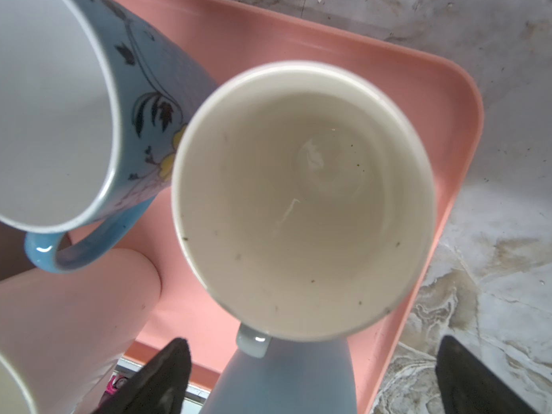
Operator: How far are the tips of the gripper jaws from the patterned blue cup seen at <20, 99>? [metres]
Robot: 0.156
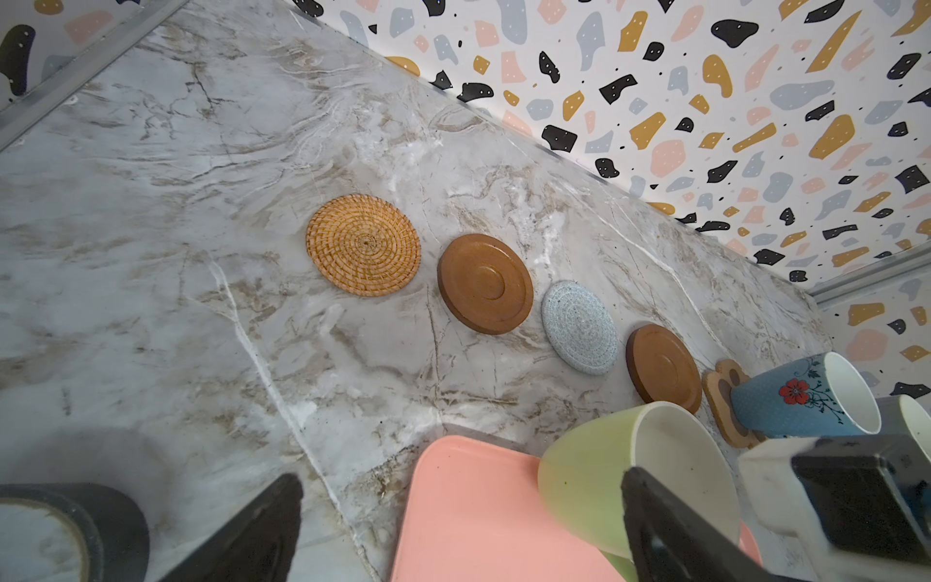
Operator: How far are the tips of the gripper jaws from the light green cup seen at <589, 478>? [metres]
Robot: 0.143
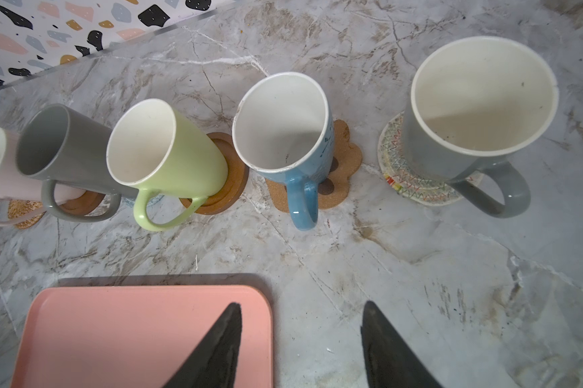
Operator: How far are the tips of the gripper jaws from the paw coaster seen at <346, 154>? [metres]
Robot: 0.198
